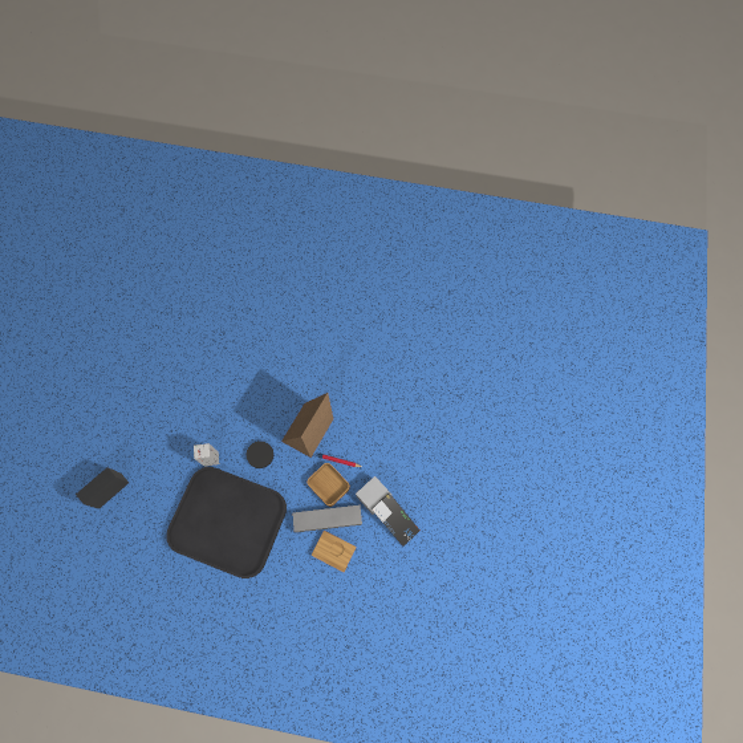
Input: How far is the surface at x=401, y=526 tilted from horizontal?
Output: about 26 deg
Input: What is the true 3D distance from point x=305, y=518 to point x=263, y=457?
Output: about 148 mm
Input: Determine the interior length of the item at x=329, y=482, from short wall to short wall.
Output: about 65 mm
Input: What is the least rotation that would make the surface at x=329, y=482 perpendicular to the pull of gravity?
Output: about 0 deg
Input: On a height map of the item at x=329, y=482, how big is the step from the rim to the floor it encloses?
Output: about 19 mm
